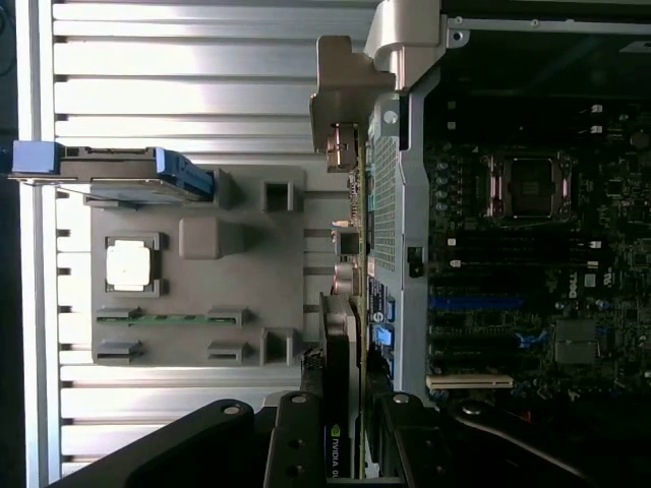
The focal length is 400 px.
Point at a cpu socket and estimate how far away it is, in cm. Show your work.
Position in the image: (530, 182)
Endpoints: (489, 186), (570, 186)
Size in the image = 570 − 489 = 81 px
Physical size ≈ 8.4 cm
Distance from the camera = focal length × physical size ÷ size in the image = 400 × 8.4 ÷ 81 = 41.5 cm
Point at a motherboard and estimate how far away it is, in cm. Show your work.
Position in the image: (539, 314)
Endpoints: (538, 100), (538, 398)
Size in the image = 398 − 100 = 298 px
Physical size ≈ 30.7 cm
Distance from the camera = focal length × physical size ÷ size in the image = 400 × 30.7 ÷ 298 = 41.2 cm
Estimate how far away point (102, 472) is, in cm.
7.4
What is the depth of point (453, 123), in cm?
38.5
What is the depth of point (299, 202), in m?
0.41
